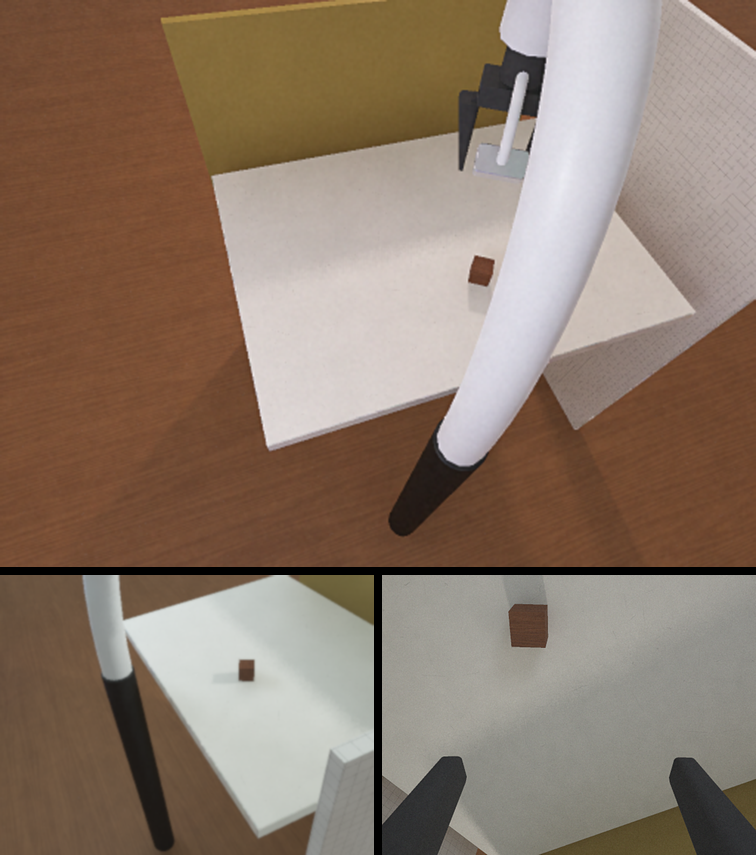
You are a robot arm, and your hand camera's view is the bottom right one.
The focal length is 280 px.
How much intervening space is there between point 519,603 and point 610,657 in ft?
0.440

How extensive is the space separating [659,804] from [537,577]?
17.36 inches

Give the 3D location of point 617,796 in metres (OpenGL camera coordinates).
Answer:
(0.090, -0.151, -0.525)

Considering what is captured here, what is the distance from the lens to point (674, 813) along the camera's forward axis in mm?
623

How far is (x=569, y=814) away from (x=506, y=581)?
1.387 ft

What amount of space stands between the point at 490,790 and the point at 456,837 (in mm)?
315

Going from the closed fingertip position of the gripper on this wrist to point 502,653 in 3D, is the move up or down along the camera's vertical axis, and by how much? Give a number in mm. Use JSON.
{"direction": "up", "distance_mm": 103}

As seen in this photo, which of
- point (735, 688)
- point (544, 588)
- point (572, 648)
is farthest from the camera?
point (735, 688)

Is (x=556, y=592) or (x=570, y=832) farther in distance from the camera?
(x=570, y=832)

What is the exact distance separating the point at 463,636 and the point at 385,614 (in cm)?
9.5

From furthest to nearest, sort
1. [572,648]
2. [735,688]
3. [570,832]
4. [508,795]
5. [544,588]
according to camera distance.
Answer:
[570,832], [508,795], [735,688], [572,648], [544,588]

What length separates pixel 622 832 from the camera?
66.0 centimetres

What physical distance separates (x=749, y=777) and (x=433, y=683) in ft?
1.763

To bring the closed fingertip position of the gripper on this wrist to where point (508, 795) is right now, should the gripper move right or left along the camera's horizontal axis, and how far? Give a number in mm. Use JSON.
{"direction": "left", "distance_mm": 113}

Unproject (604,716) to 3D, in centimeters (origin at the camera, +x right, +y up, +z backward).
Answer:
(5.4, -0.2, -42.9)

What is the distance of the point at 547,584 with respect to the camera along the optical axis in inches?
13.02

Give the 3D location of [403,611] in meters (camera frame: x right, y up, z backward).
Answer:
(-0.204, 0.128, -0.349)

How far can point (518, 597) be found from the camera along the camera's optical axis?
13.34 inches

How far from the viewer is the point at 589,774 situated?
1.627 ft

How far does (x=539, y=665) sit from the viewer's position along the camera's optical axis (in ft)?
1.266

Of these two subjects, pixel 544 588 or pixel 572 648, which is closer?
pixel 544 588

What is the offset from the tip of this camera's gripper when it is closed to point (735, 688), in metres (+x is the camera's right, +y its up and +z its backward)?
(0.235, 0.058, -0.291)

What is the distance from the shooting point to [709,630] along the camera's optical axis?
1.170 feet

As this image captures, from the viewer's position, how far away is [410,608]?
0.347 m

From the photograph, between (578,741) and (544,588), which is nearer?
(544,588)

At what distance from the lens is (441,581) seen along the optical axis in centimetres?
33.0

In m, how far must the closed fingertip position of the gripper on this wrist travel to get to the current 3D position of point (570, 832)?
0.525
